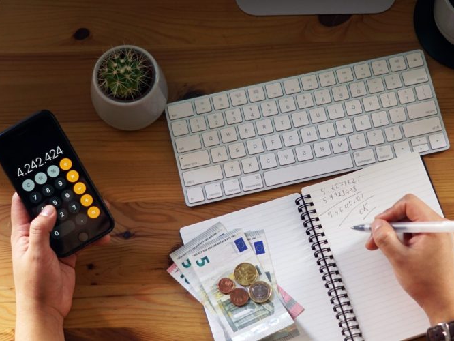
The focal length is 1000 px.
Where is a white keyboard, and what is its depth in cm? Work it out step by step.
Position in the image: (304, 127)
Opposite edges: (176, 157), (434, 99)
Size in the image = √((434 - 176)² + (157 - 99)²) = 264 px
Real size ≈ 28.3 cm
Distance from the camera = focal length × real size / size in the image = 1000 × 28.3 / 264 = 107.2 cm
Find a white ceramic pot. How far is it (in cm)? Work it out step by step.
Position in the image: (131, 108)
Opposite edges: (93, 104), (167, 94)
Size in the image = √((167 - 93)² + (104 - 94)²) = 75 px
Real size ≈ 7.8 cm
Distance from the camera = focal length × real size / size in the image = 1000 × 7.8 / 75 = 104.0 cm
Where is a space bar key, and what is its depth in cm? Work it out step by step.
Position in the image: (307, 169)
Opposite edges: (265, 179), (353, 161)
Size in the image = √((353 - 265)² + (179 - 161)²) = 90 px
Real size ≈ 9.5 cm
Distance from the camera = focal length × real size / size in the image = 1000 × 9.5 / 90 = 105.6 cm
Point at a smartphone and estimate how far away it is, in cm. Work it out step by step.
Position in the image: (52, 180)
Opposite edges: (16, 124), (91, 242)
Size in the image = √((91 - 16)² + (242 - 124)²) = 140 px
Real size ≈ 14.0 cm
Distance from the camera = focal length × real size / size in the image = 1000 × 14.0 / 140 = 100.0 cm
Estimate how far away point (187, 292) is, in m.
1.04
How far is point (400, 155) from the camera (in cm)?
105.8
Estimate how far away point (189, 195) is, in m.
1.05
